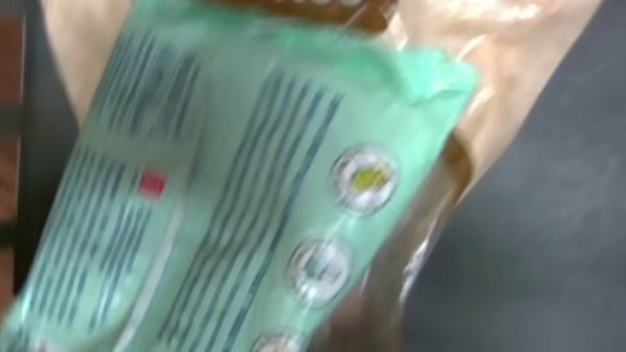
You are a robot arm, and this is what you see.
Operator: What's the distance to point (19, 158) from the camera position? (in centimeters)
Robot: Depth: 16.4 cm.
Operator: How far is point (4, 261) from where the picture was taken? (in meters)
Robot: Around 0.163 m.
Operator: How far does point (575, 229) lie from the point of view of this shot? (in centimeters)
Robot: Somewhere near 16.2 cm.
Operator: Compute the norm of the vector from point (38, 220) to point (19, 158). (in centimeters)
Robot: roughly 2.3 cm
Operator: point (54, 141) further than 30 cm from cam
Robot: no
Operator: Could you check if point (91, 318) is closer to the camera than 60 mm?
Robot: no
